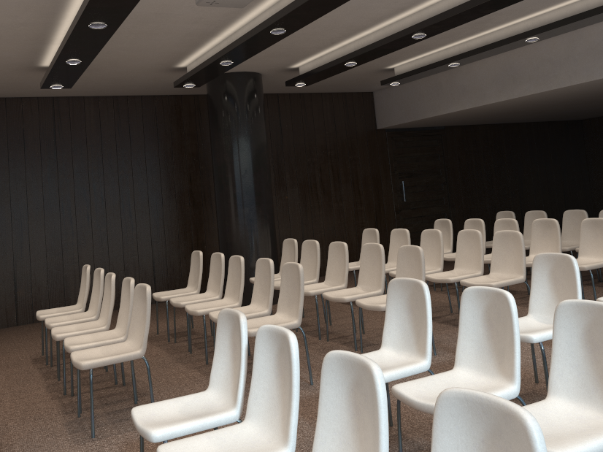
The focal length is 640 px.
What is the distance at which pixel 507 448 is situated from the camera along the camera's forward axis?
1.73 m

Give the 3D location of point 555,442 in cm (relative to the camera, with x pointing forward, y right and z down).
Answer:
(253, 93, 78)

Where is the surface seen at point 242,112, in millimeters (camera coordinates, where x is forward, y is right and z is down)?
(8498, -802, -1528)

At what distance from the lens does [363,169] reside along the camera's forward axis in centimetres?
1149

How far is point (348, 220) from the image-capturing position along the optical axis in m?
11.3

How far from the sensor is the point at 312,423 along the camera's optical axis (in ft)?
14.1

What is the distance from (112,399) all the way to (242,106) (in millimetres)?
4488

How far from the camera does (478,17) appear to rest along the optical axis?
579 cm

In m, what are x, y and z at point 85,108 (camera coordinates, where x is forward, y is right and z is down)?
(9.22, -3.19, -1.72)

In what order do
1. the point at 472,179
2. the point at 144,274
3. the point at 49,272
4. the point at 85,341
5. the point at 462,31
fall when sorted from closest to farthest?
the point at 85,341 → the point at 462,31 → the point at 49,272 → the point at 144,274 → the point at 472,179

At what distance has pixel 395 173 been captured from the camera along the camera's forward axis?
1184 cm

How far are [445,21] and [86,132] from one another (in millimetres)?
5686

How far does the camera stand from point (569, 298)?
14.3 feet

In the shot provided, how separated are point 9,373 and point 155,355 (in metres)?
1.38

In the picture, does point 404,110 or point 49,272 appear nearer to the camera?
point 49,272

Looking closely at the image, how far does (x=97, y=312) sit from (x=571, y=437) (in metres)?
4.63

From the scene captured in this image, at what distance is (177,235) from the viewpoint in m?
9.91

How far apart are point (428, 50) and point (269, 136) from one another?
336 centimetres

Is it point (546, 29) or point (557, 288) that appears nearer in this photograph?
point (557, 288)

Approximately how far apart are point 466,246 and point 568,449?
4689 millimetres

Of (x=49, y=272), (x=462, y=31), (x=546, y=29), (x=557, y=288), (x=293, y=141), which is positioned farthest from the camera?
(x=293, y=141)

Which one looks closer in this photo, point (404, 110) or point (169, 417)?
point (169, 417)

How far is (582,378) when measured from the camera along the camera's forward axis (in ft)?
9.43
